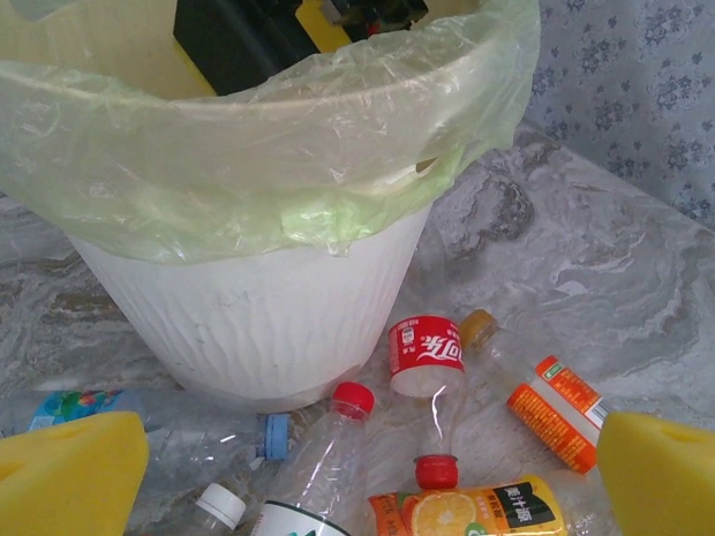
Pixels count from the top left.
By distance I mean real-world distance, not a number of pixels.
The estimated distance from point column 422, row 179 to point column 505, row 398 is 27.9 centimeters.
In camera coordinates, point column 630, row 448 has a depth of 8.2 centimeters.
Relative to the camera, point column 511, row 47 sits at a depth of 17.9 centimeters.
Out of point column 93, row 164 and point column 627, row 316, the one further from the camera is point column 627, row 316.
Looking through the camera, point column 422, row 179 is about 19.8 centimeters away.
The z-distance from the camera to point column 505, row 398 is 40.3 centimeters.
